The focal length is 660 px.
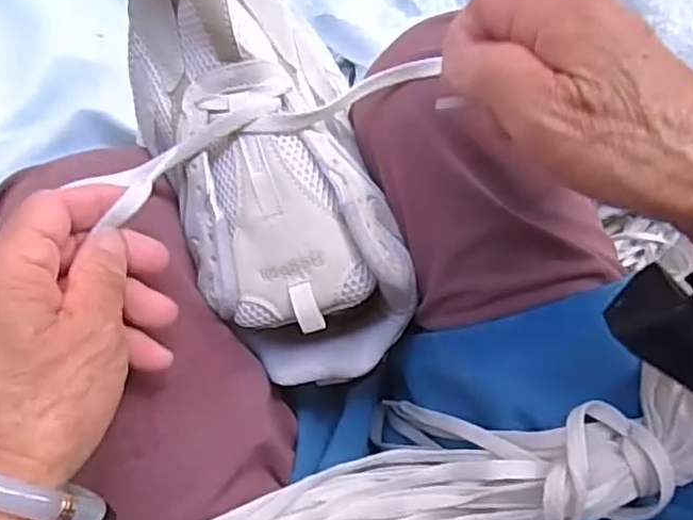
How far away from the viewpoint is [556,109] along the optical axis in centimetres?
21.6

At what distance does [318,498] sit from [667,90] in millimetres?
227

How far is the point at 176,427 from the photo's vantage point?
0.301 m

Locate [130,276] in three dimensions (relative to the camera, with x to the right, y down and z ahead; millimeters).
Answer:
(-91, 7, 270)

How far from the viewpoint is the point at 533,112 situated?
8.69 inches

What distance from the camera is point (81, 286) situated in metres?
0.236

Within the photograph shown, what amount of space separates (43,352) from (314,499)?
0.531 feet

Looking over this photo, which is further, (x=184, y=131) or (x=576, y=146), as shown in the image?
(x=184, y=131)

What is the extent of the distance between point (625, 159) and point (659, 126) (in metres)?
0.014

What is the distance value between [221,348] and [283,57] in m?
0.144

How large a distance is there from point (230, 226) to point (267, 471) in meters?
0.130

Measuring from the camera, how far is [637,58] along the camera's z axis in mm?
215

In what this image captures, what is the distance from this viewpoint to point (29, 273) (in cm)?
21.7

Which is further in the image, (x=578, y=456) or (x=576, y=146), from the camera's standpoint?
(x=578, y=456)

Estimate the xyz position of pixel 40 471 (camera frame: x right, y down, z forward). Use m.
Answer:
(-0.096, 0.066, 0.200)

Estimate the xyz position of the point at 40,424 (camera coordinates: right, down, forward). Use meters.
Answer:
(-0.096, 0.052, 0.200)

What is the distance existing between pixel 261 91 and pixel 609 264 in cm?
18.0

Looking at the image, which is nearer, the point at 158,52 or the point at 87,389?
the point at 87,389

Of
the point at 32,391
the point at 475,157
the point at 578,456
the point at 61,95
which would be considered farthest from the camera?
the point at 61,95

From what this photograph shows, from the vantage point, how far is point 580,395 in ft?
1.010

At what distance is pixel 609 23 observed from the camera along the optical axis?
0.219 meters

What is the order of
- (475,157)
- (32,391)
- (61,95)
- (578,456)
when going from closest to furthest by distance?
(32,391)
(578,456)
(475,157)
(61,95)

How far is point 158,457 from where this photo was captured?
0.298 metres
